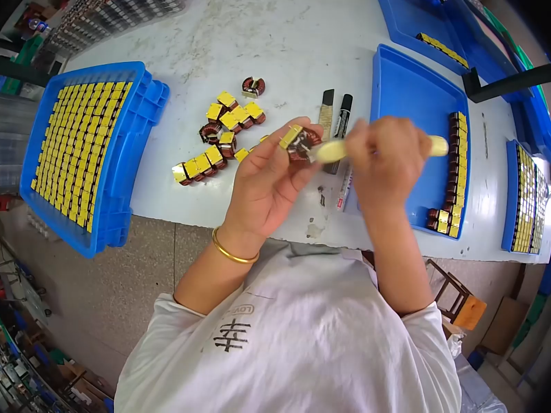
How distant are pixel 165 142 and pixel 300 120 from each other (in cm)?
25.6

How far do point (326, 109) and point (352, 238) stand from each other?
210 mm

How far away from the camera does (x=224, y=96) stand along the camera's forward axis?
0.922 feet

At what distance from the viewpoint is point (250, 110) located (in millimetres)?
282

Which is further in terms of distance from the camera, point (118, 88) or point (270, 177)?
point (118, 88)

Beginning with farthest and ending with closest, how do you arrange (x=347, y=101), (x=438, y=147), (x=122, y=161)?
(x=347, y=101) > (x=122, y=161) > (x=438, y=147)

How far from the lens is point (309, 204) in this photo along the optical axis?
323 millimetres

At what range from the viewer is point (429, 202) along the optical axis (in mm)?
316

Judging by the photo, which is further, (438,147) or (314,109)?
(314,109)

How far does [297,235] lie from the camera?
32.6cm

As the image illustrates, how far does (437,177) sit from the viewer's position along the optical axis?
0.308 metres

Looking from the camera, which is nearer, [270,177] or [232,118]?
[270,177]

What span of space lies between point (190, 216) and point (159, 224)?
0.901 metres

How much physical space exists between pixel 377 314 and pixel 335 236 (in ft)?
0.490

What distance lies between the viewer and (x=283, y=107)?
31.5 cm

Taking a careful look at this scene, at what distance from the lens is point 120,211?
11.50 inches

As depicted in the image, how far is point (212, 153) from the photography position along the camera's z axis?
0.935ft

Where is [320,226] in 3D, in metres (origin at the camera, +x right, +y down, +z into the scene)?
(0.070, 0.031, 0.323)

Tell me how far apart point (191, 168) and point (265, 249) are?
0.199 m

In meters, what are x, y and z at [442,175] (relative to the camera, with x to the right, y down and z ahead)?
(0.319, -0.062, 0.307)

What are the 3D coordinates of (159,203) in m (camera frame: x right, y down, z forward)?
(-0.201, -0.007, 0.329)

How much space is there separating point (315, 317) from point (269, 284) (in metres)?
0.072

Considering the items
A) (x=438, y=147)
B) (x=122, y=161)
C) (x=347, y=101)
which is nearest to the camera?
(x=438, y=147)
